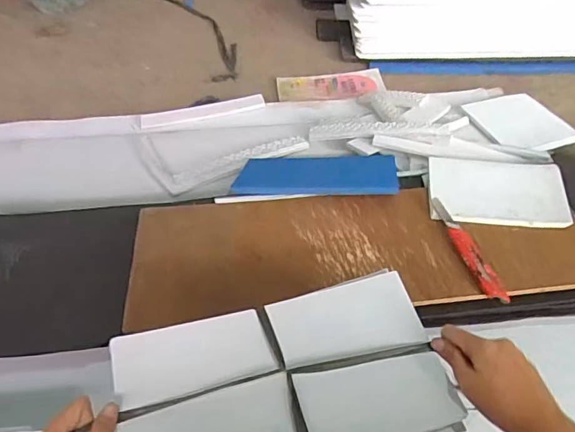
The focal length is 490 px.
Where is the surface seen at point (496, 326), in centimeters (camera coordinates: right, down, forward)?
(32.3, 16.9, 74.2)

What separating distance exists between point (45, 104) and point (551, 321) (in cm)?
116.0

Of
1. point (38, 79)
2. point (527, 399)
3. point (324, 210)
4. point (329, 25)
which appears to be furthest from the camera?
point (329, 25)

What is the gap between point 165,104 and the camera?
3.890 feet

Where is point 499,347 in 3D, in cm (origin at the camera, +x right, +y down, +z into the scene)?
(18.3, 11.3, 41.5)

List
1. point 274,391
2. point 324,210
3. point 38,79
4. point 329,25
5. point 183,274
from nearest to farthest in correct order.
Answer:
point 274,391 < point 183,274 < point 324,210 < point 38,79 < point 329,25

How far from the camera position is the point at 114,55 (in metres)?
1.34

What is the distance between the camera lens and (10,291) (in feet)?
2.36

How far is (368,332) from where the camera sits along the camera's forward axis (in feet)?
1.52

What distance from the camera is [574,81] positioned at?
1.18m

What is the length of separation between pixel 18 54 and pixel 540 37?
4.519 feet

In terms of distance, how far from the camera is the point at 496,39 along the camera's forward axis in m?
1.24

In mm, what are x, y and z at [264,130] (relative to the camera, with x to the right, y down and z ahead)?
(-50, -183, 1040)

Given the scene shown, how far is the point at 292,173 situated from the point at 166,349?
1.622ft

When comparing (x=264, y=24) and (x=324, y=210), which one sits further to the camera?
(x=264, y=24)

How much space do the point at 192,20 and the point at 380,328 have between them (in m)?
1.27

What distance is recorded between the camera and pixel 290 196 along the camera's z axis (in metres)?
0.82

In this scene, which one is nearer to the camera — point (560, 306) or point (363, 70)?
point (560, 306)

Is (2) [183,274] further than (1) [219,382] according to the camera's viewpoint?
Yes

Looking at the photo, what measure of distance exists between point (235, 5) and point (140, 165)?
2.572ft

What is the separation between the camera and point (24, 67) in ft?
4.20

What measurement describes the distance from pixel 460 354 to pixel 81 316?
51.8cm

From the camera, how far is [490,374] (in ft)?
1.30
